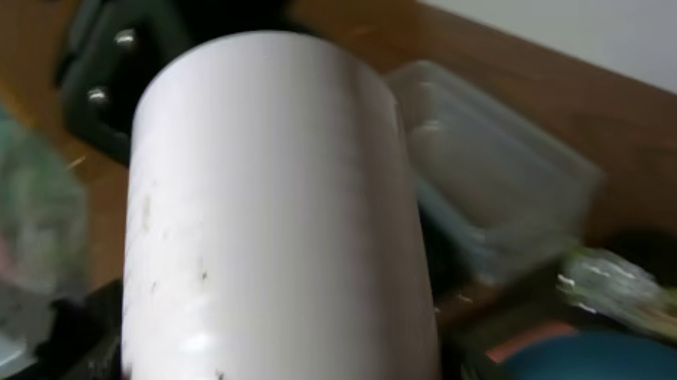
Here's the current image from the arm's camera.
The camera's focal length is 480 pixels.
depth check: the spot at [422, 106] vs the spot at [501, 185], which is farther
=> spot at [422, 106]
What's the distance to the spot at [359, 320] from the camera position? In inches, please.
=> 3.1
Which is farther from the spot the photo was taken from, the spot at [463, 30] or the spot at [103, 35]?
=> spot at [463, 30]
